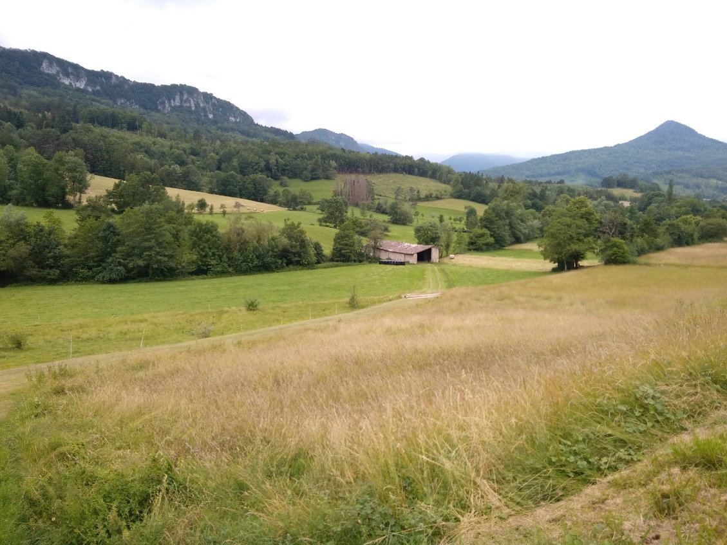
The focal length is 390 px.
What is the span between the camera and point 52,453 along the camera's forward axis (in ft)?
20.0

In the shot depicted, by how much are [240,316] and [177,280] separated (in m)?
34.0

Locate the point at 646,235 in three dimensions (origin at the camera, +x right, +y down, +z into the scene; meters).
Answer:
(47.31, -6.20, 64.66)

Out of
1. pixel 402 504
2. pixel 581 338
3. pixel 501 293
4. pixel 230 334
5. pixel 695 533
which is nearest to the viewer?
pixel 695 533

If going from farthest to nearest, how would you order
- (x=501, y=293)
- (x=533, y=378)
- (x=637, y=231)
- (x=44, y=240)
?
(x=637, y=231) → (x=44, y=240) → (x=501, y=293) → (x=533, y=378)

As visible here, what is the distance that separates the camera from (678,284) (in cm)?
3305

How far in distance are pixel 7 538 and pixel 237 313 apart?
31.6 meters

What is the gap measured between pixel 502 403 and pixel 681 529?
7.98 feet

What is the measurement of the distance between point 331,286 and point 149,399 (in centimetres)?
4727

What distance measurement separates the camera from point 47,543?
15.1 ft

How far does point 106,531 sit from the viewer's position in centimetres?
464

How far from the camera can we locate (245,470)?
484 cm

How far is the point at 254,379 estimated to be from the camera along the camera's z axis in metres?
9.23

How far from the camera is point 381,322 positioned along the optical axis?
2028 centimetres

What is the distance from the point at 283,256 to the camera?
72.4 m

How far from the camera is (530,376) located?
6302 mm

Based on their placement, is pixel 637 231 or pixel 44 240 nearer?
pixel 44 240

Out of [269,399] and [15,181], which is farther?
[15,181]

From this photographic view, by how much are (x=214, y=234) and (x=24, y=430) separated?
64635 millimetres

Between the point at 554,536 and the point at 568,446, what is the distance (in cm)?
147

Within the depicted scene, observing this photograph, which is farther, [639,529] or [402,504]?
[402,504]

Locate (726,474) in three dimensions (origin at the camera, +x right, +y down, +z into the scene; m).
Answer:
(2.84, 1.58, 3.03)

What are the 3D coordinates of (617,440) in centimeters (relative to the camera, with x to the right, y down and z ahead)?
(271, 180, 414)
